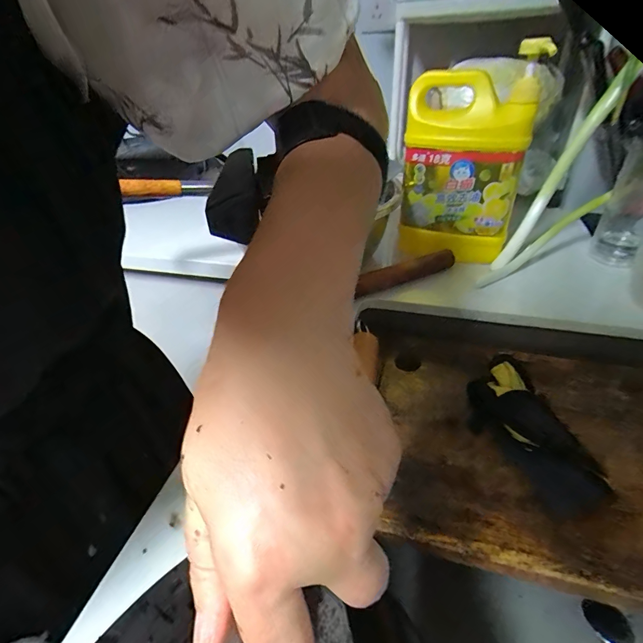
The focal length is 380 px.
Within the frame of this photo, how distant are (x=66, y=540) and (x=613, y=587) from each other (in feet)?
1.30

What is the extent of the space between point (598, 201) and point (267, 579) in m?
0.60

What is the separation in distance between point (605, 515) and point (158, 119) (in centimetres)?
42.0

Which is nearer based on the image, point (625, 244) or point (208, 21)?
point (208, 21)

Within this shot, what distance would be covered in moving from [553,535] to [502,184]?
0.37m

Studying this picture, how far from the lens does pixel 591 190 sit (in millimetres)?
664

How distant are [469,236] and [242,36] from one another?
405 mm

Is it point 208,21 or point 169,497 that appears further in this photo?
point 169,497

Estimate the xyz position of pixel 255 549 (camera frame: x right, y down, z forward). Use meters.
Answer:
(-0.019, 0.067, 0.111)

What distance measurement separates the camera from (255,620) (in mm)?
113

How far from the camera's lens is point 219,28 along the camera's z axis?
6.49 inches

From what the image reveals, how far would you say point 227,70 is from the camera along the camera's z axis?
185mm

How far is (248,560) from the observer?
0.363 feet

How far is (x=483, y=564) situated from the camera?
0.28 metres

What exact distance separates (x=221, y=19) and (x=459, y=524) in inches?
13.96

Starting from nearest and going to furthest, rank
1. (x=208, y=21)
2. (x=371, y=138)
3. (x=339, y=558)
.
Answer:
(x=339, y=558) → (x=208, y=21) → (x=371, y=138)

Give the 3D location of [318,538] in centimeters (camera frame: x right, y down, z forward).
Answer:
(-0.1, 6.5, 11.4)

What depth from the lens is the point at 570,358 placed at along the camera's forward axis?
1.445ft

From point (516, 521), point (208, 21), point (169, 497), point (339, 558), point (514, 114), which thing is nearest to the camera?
point (339, 558)

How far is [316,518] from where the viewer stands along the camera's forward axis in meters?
0.12

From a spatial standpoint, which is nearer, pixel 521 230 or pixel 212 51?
pixel 212 51

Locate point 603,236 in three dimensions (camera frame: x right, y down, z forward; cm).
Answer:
(40.1, -12.2, 54.1)

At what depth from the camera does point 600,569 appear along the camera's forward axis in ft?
0.90
